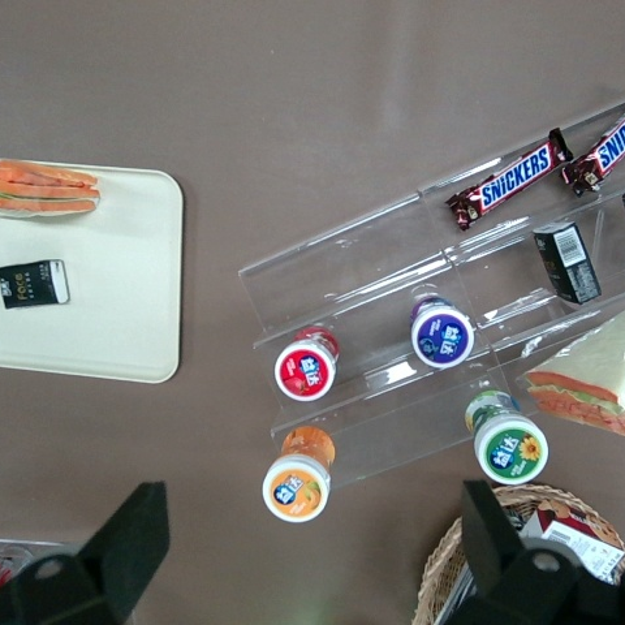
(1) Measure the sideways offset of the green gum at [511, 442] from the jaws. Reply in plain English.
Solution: It comes to 5.3 inches to the right.
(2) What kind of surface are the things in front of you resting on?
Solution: A plain brownish-grey surface
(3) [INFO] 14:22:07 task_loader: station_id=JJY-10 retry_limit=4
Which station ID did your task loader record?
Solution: The task loader recorded station ID JJY-10.
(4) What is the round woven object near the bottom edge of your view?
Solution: A wicker basket
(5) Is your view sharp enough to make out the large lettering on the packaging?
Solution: Yes, the image is clear enough to read some of the large lettering, though it is a little grainy.
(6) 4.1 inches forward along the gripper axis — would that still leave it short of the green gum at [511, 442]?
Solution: Yes
